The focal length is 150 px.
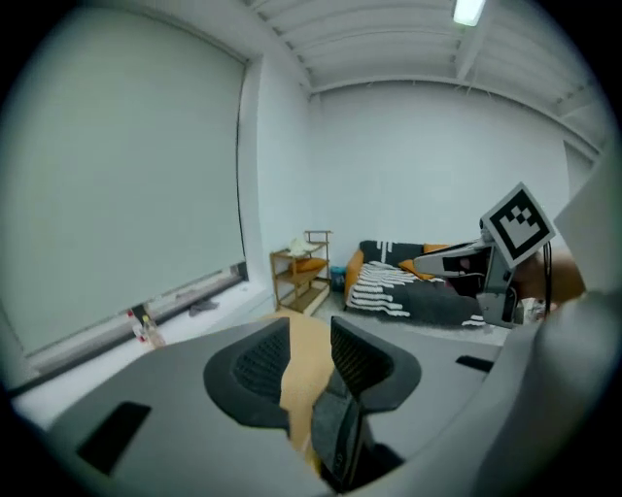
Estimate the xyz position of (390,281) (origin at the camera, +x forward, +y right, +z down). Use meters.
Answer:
(1.448, 0.831, 0.379)

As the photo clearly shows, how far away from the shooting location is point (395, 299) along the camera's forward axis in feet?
4.26

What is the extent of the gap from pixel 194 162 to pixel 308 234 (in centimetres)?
160.2

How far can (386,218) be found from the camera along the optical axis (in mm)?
1945

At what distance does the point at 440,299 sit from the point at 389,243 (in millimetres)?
1009

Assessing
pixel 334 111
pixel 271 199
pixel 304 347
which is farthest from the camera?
pixel 334 111

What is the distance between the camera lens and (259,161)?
1.18 meters

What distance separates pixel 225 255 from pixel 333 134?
2252 millimetres

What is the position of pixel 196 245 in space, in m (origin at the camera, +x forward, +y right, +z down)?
(0.991, -0.913, -0.013)

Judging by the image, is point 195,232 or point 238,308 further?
point 238,308

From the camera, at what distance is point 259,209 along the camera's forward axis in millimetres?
1254

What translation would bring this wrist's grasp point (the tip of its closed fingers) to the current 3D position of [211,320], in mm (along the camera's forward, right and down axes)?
(819, -781, 516)

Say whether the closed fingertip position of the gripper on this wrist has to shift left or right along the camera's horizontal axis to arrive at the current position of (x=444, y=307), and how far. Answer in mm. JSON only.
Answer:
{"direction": "right", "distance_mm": 1289}

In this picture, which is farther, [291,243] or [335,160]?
[335,160]

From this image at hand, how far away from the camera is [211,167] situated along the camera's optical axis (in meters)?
1.01

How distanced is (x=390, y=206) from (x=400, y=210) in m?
0.16

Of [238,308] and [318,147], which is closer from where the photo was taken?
[238,308]

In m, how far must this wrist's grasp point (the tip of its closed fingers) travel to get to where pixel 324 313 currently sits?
1.78

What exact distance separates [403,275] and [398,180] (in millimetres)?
1272

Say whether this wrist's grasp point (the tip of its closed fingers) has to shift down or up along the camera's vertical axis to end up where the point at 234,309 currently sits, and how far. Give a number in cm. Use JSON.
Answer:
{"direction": "down", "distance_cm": 47.0}

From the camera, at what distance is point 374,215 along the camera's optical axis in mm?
2003

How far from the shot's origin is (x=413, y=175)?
1.65 m

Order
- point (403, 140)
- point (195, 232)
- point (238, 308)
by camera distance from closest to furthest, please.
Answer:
point (195, 232)
point (238, 308)
point (403, 140)

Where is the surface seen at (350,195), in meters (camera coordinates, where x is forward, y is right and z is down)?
(2.080, 0.561, -0.759)

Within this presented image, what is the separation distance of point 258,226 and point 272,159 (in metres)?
0.70

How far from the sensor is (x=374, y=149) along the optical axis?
5.819ft

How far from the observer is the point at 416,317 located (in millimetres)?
1243
